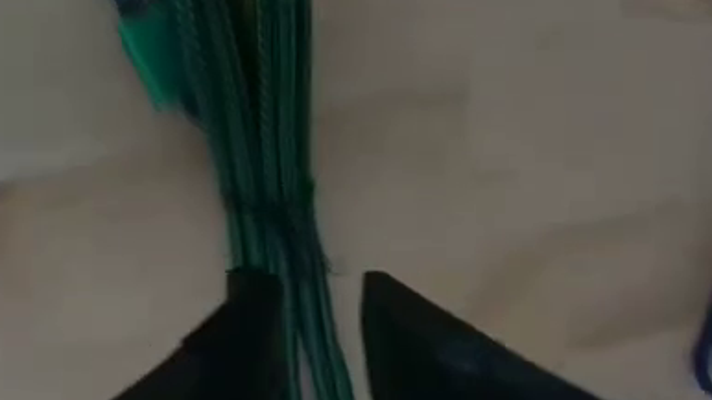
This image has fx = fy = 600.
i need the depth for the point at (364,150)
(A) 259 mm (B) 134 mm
(B)
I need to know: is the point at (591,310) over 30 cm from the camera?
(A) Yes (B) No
(B)
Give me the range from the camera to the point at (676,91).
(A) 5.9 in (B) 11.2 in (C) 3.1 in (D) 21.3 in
(A)
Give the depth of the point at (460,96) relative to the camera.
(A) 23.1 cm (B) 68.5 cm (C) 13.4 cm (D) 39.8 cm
(C)
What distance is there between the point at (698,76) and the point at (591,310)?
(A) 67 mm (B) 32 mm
(A)
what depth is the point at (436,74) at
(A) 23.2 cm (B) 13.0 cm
(B)
